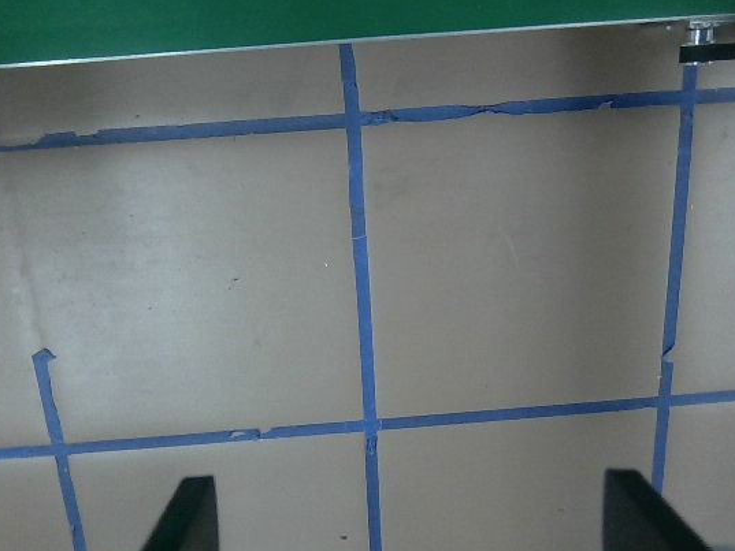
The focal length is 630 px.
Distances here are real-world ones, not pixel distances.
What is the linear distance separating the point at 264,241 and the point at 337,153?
0.083m

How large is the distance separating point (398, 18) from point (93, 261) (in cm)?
27.7

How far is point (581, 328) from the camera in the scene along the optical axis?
0.499 m

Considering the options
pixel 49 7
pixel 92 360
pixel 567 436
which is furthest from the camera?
pixel 567 436

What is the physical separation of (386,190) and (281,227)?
0.267 feet

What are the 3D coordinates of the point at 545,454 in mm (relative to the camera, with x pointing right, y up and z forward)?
(147, -148, 530)

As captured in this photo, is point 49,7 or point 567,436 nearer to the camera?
point 49,7

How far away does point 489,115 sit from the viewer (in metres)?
0.445

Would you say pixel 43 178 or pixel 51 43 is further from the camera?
pixel 43 178

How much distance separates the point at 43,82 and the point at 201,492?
0.382 m

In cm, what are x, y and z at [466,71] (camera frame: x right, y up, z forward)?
(6.8, 14.2, 43.6)

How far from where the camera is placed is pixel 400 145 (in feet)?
1.469

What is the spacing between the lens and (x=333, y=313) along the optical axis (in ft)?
1.583

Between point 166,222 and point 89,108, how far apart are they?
0.092 m

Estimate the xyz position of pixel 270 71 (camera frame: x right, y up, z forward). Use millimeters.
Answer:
(-66, 139, 428)

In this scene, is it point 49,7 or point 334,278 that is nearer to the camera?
point 49,7

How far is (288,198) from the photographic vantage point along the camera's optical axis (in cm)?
45.4

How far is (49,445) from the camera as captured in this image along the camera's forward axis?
50.1cm

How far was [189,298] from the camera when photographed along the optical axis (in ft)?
1.549

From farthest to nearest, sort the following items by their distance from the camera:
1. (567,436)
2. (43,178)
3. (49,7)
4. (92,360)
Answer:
(567,436), (92,360), (43,178), (49,7)

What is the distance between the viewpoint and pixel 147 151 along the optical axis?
1.438 ft

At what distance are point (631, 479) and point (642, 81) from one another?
0.382 meters

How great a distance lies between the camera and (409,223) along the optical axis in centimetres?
46.5
